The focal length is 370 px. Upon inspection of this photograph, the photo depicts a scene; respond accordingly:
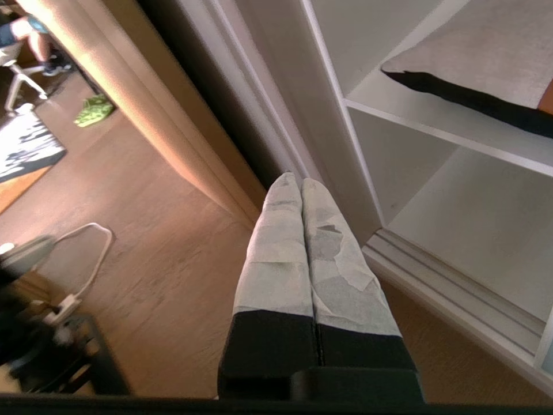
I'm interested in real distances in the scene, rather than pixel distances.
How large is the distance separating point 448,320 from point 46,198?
2264 millimetres

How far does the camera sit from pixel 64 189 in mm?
2177

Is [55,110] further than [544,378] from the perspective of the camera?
Yes

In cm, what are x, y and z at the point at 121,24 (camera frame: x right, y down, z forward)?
(-23.9, -28.2, 56.2)

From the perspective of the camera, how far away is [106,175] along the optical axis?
6.674 ft

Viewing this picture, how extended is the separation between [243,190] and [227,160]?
4.08 inches

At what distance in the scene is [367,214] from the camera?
1022 mm

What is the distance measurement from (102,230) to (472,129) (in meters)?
1.692

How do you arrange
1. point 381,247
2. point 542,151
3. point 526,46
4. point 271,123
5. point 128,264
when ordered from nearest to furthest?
1. point 526,46
2. point 542,151
3. point 271,123
4. point 381,247
5. point 128,264

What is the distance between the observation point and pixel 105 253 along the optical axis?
1.677 meters

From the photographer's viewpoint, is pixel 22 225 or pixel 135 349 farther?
pixel 22 225

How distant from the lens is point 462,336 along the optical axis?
35.80 inches

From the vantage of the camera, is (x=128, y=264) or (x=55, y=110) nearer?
(x=128, y=264)

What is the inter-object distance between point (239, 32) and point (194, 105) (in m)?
0.174

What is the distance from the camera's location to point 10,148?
2699 mm

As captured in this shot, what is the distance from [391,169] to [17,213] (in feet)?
7.802

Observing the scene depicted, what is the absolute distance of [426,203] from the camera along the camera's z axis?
1.064 meters

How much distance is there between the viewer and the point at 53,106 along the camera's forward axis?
9.370 ft

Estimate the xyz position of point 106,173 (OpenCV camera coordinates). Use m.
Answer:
(-0.954, -0.191, 2.048)

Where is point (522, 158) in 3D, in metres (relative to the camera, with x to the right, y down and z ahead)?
(0.330, -0.066, 0.507)

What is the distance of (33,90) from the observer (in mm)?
2964

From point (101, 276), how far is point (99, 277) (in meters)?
0.013

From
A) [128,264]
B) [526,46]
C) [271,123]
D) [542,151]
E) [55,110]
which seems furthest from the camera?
[55,110]
